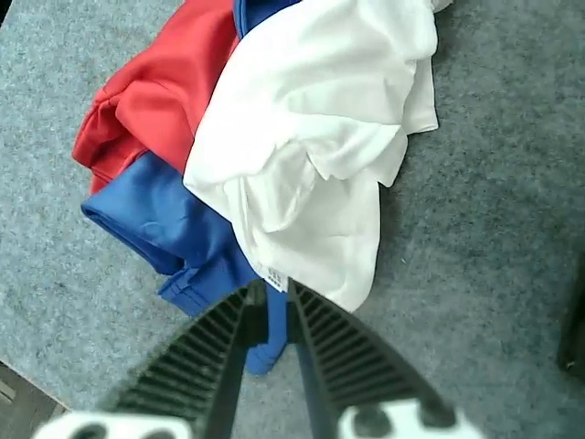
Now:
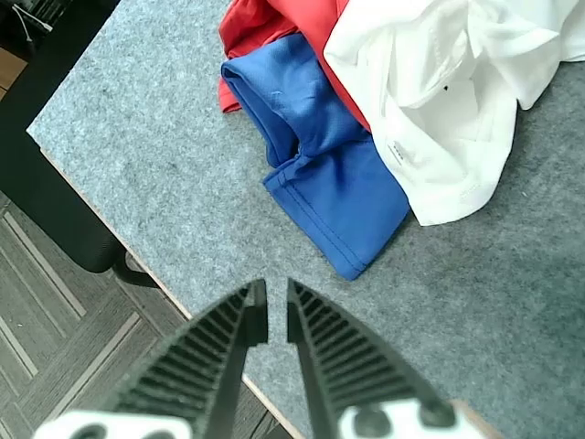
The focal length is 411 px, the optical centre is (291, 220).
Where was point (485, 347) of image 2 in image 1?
hidden
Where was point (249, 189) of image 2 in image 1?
[148, 298]
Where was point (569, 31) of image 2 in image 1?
[412, 106]
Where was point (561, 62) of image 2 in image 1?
[410, 135]
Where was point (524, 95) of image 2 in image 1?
[383, 176]
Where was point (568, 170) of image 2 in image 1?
[435, 232]
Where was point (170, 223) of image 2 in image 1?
[71, 347]
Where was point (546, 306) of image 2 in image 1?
[441, 362]
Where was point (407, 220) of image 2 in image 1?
hidden
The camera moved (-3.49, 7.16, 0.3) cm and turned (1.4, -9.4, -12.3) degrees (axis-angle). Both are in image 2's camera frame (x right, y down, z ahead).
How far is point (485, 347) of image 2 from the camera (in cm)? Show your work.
Same point in image 1: hidden, so can't triangulate
Depth by eye ≈ 25.6 cm
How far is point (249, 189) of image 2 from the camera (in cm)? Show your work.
Same point in image 1: (148, 298)
Lens distortion: small
With the camera's turn undone = (148, 298) rotated by (-1.4, 9.4, 12.3) degrees = (206, 281)
Parallax in y = 281 - 189 = 92 px
Pixels from centre = 281 - 220 = 61 px
Depth = (focal length * move down - pixels from centre * move ahead) / parallax = (411 * 7.16 - 61 * 0.3) / 92 = (2942.76 - 18.3) / 92 = 2924.46 / 92 = 31.8 cm
